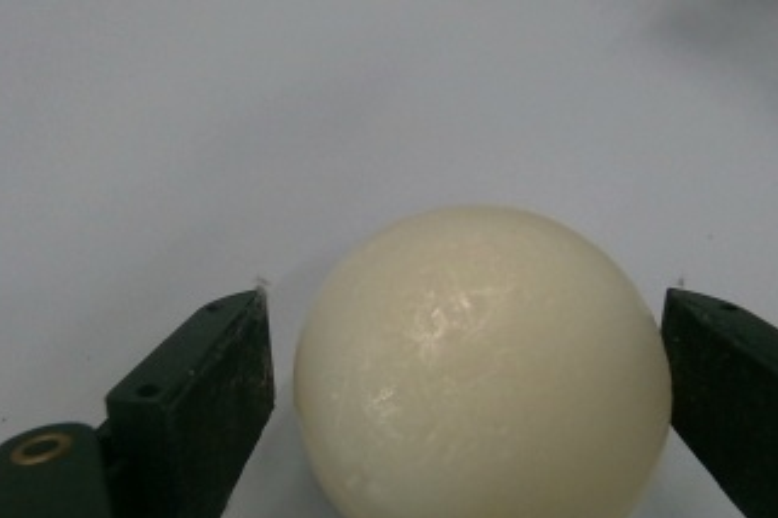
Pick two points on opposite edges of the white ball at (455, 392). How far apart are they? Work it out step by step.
True size ~ 5.9 cm
Endpoints: (296, 392), (670, 392)
Size in pixels = 670 - 296 = 374 px
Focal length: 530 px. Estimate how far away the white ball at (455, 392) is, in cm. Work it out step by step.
Distance from the camera = focal length * true size / size in pixels = 530 * 5.9 / 374 = 8.4 cm
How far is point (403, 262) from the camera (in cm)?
9.5
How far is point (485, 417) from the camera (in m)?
0.081
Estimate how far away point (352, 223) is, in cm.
13.6
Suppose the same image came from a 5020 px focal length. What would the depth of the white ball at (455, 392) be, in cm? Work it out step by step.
Distance from the camera = focal length * true size / size in pixels = 5020 * 5.9 / 374 = 79.2 cm
